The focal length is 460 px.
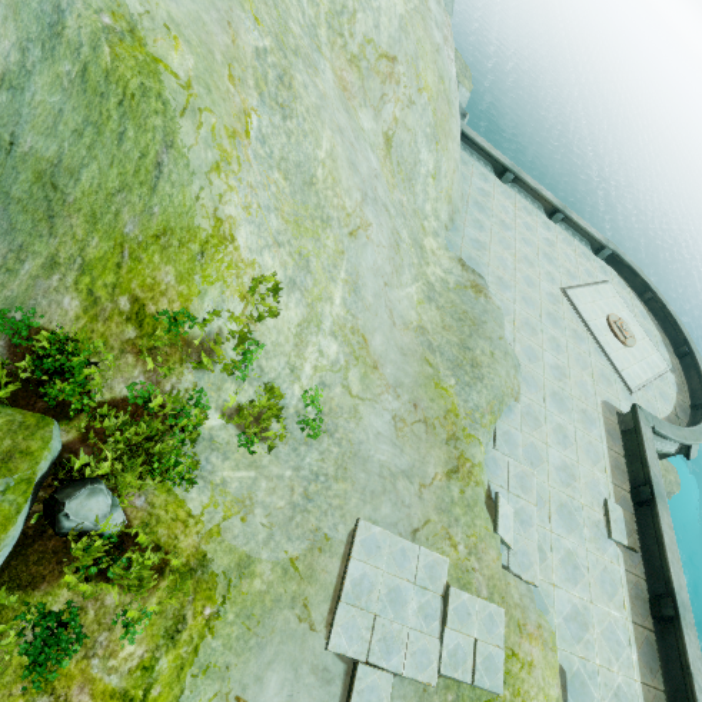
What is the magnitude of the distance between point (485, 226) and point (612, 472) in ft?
37.9

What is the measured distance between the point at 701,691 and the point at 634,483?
628 centimetres

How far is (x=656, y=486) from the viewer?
1540 cm

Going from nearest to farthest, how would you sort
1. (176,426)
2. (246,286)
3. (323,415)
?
(176,426)
(246,286)
(323,415)

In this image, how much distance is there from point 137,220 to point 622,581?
52.4 feet

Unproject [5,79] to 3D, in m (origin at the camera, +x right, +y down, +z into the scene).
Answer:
(-4.38, -3.45, 6.14)

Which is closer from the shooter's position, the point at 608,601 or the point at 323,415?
the point at 323,415

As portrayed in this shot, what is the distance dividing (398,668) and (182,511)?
16.2 feet

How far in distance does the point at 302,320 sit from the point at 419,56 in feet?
38.7

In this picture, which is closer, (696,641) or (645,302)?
(696,641)

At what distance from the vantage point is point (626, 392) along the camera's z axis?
769 inches

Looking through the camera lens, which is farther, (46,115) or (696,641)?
(696,641)

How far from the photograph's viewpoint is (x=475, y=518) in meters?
11.2

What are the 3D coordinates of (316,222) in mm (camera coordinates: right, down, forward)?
(-772, -3011, 10820)

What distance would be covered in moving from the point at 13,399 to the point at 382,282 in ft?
28.8

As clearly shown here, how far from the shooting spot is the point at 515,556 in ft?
38.6

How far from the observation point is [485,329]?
51.3 ft

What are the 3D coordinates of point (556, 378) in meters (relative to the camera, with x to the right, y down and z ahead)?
(8.01, 1.06, 17.27)

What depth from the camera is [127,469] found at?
7.17 metres

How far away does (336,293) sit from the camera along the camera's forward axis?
1137 centimetres

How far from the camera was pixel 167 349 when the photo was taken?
837 centimetres

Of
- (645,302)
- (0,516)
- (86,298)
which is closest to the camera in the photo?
(0,516)

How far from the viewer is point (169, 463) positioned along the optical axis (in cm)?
737
